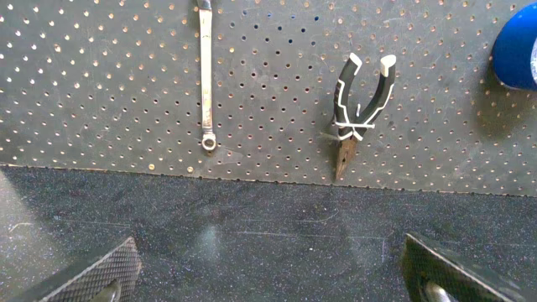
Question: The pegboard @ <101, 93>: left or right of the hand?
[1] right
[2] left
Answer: [2]

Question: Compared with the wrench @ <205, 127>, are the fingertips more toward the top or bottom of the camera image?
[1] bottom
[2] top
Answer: [1]

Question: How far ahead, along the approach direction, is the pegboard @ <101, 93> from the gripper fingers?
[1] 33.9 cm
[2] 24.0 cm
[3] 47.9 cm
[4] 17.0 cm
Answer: [2]

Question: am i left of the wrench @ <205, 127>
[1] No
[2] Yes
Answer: [1]

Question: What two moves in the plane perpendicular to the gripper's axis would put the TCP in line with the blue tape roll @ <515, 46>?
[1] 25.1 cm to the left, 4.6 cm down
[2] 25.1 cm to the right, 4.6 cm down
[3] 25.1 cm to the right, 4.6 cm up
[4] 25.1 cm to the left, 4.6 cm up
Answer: [3]

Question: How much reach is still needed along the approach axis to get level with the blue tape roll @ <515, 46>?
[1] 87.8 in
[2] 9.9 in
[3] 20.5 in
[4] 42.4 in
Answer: [2]

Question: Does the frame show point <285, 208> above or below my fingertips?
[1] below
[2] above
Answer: [2]

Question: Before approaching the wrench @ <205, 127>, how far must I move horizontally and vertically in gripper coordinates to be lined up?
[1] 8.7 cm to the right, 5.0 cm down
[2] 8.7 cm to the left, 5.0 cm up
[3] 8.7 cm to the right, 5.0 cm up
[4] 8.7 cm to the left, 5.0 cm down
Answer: [4]

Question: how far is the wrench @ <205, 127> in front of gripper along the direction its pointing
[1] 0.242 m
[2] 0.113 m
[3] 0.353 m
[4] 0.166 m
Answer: [1]

